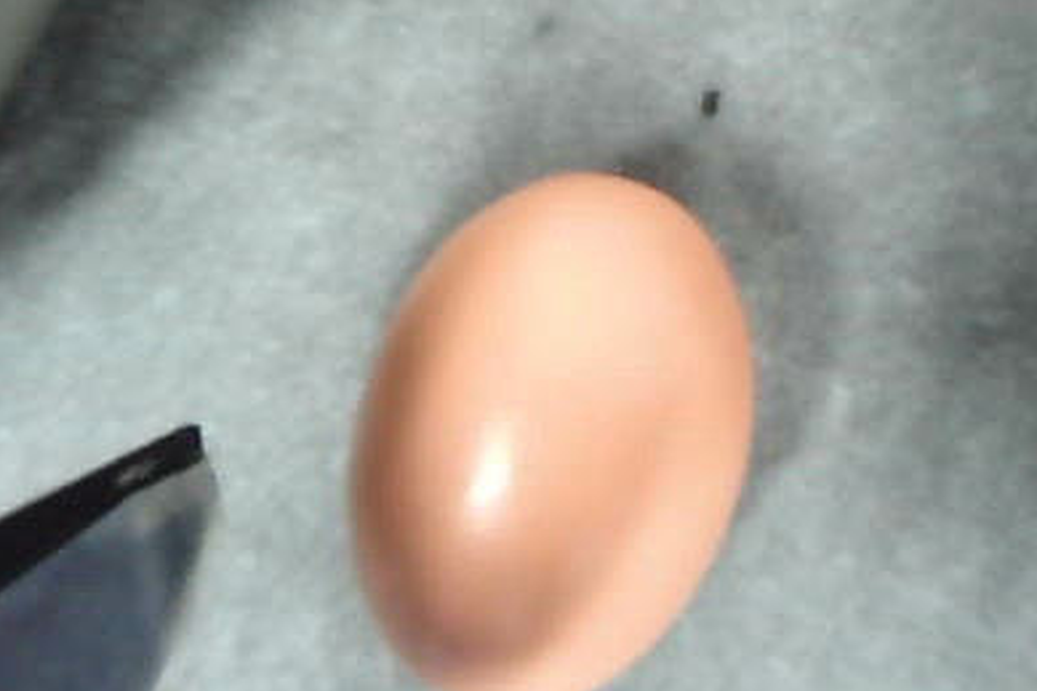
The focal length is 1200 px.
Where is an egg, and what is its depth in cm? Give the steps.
Position in the image: (555, 414)
Opposite edges: (368, 383), (734, 506)
Apparent span = sqrt((734 - 368)^2 + (506 - 383)^2) = 386 px
Real span: about 4.3 cm
Depth = focal length * real span / apparent span = 1200 * 4.3 / 386 = 13.4 cm
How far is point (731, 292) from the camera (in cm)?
13.5
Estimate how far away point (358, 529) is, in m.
0.13
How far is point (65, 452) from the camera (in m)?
0.16
